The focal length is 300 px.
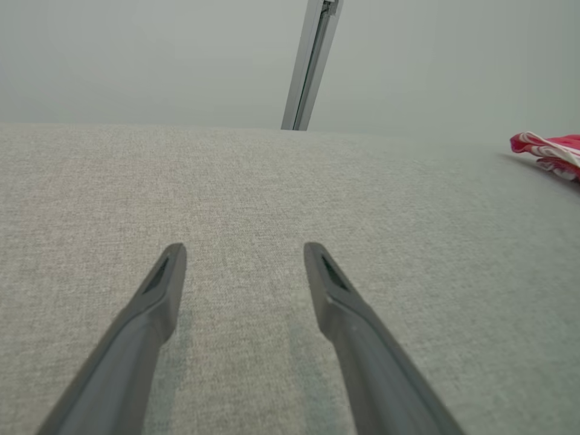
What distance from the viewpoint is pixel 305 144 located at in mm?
303

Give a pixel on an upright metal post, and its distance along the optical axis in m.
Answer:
(310,61), 0.605 m

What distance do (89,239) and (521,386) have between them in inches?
8.35

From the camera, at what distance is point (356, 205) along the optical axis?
0.216 m

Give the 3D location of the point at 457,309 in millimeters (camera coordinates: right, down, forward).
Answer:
(85, 47, 158)

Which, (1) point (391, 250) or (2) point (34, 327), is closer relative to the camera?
(2) point (34, 327)

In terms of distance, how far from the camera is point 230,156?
0.247 metres

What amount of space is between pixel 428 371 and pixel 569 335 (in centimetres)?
9.7

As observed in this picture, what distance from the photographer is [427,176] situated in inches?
11.38

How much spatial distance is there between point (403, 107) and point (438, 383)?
0.724 meters

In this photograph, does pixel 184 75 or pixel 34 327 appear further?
pixel 184 75

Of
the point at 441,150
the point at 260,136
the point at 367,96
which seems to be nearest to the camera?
the point at 260,136

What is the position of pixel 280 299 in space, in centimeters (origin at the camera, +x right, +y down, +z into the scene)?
(-0.4, 3.8, 13.6)

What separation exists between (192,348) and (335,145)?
257 millimetres

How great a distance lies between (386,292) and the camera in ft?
0.510

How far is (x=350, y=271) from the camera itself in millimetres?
161

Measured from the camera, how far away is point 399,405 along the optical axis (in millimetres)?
55

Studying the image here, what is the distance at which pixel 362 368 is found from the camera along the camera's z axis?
2.52 inches
